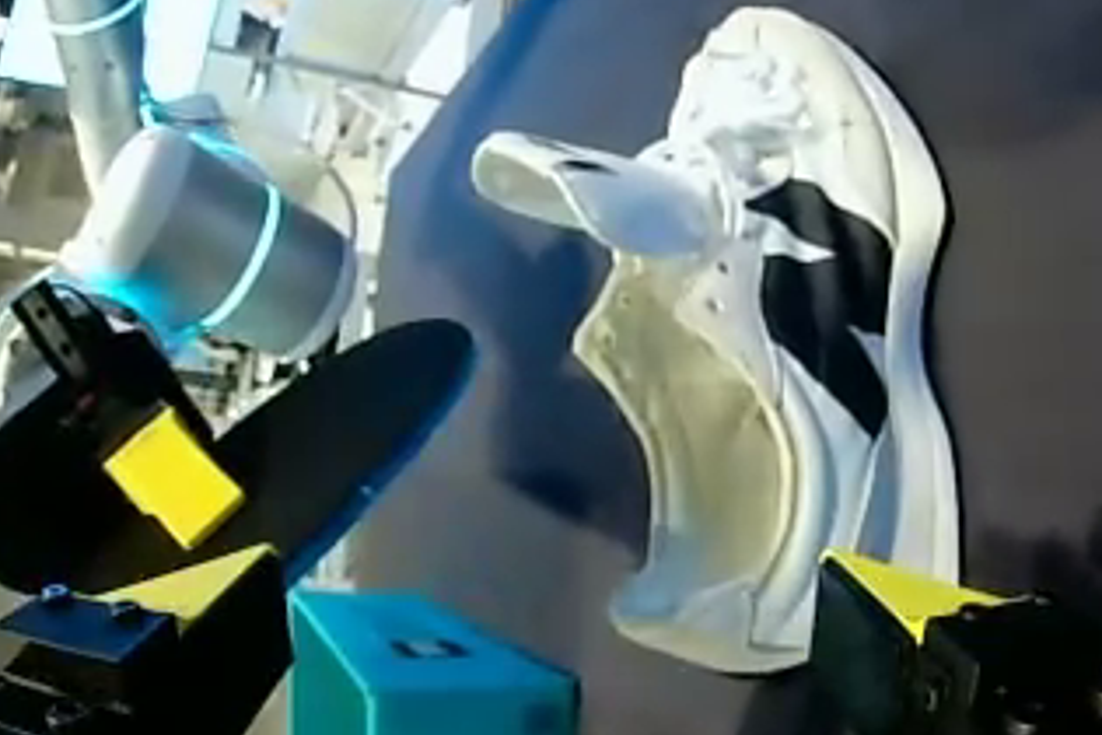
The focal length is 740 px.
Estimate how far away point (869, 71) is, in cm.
29.0
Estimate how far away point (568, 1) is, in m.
0.645
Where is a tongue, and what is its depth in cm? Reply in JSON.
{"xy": [641, 211], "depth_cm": 23.4}
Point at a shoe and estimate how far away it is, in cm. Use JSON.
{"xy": [750, 334], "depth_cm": 22.9}
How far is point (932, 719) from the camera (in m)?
0.067
